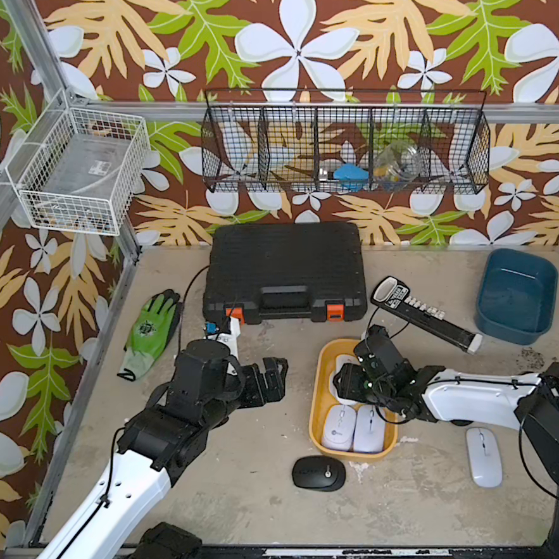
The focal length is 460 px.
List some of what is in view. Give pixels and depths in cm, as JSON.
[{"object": "teal plastic tray", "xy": [518, 288], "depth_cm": 116.7}, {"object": "black bit holder strip", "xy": [390, 292], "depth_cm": 112.2}, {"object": "blue object in basket", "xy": [352, 177], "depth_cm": 95.7}, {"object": "black tool case", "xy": [315, 270], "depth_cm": 108.1}, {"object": "green work glove", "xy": [159, 318], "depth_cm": 106.4}, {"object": "black wire basket back", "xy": [271, 142], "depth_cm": 99.4}]
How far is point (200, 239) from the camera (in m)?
1.248
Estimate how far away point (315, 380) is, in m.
0.914
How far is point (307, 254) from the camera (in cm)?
112.2
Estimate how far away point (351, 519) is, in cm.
81.8
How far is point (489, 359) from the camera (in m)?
1.022
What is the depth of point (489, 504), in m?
0.834
